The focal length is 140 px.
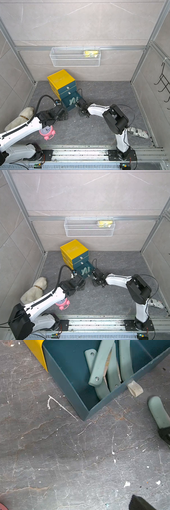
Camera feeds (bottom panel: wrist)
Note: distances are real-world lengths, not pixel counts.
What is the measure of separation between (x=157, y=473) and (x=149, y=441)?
0.05 metres

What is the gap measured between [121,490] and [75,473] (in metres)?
0.08

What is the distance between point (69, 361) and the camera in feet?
0.86

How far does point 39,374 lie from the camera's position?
0.25 m

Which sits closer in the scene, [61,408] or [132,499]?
[132,499]

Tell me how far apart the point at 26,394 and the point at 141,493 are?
25.3 centimetres

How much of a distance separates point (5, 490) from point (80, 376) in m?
0.23

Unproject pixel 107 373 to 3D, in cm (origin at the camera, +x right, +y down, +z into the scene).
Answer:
(3.9, -8.8, 26.4)

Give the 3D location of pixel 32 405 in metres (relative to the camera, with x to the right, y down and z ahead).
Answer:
(-0.096, -0.032, 0.238)

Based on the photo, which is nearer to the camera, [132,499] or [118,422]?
[132,499]

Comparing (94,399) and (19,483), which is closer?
(19,483)

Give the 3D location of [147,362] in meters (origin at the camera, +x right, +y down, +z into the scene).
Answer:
(0.115, -0.111, 0.284)

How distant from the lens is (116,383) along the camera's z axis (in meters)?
0.26

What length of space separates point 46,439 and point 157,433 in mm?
194

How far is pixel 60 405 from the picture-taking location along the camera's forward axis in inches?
9.68

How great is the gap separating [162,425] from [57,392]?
0.627ft

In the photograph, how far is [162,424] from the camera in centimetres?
25.5

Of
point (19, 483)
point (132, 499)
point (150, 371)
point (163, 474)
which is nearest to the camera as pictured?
point (132, 499)

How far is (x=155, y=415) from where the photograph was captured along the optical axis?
10.25 inches

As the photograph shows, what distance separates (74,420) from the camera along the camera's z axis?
0.24m

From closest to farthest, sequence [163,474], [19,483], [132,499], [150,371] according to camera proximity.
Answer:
[132,499] < [19,483] < [163,474] < [150,371]

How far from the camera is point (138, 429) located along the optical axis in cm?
25.5

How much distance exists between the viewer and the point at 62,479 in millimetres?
218
